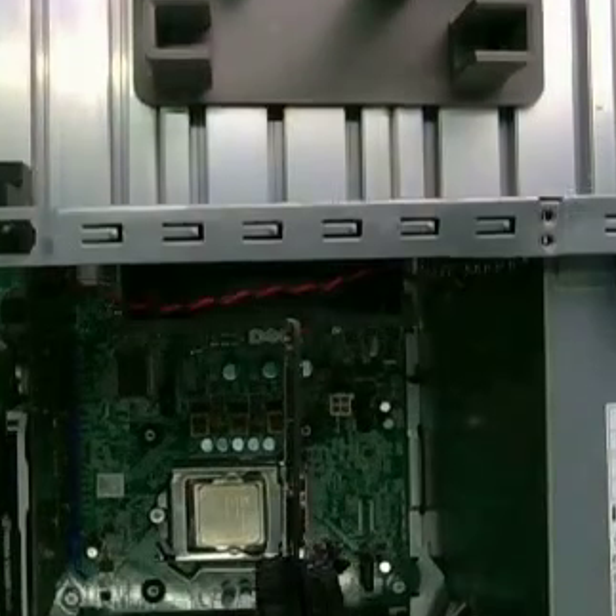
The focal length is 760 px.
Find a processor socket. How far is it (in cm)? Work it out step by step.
Pixel: (227, 510)
Edge pixels: (226, 467), (228, 558)
Size in pixels = √((228 − 226)² + (558 − 467)²) = 91 px
Actual size ≈ 4.4 cm
Depth = focal length × actual size / size in pixels = 760 × 4.4 / 91 = 36.7 cm
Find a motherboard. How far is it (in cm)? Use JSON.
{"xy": [96, 443], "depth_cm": 36.7}
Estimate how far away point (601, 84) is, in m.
0.39
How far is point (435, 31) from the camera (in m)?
0.38
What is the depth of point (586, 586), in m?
0.23
